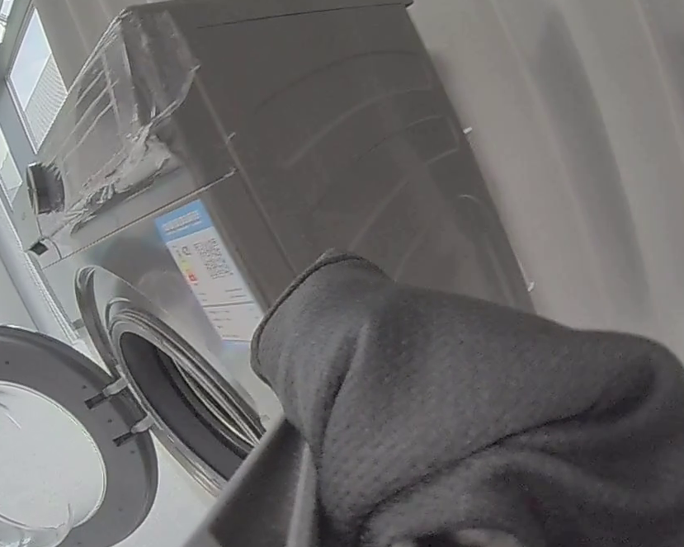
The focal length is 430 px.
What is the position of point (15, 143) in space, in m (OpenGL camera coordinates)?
(-2.309, 0.786, -2.465)

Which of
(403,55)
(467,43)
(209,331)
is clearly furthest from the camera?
(467,43)

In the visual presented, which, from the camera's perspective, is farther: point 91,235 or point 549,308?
point 549,308

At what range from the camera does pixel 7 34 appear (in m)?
1.934

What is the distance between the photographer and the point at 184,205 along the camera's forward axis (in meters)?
0.267

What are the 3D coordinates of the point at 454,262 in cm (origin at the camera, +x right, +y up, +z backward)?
(11.5, 0.9, -43.9)

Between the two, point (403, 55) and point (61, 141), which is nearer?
point (61, 141)

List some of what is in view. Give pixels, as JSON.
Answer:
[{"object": "cloth", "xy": [489, 445]}]

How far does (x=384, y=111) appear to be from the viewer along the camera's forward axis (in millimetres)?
387

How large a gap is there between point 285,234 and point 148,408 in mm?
506

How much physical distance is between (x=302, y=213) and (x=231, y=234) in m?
0.057

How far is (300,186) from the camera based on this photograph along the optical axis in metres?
0.296

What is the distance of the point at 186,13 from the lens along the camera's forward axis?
0.767 ft

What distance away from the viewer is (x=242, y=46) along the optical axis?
0.877 feet

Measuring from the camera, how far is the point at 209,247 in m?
0.274

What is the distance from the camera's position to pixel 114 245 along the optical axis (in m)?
0.371

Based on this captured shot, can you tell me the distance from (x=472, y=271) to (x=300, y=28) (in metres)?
0.309

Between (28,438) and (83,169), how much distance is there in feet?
1.765
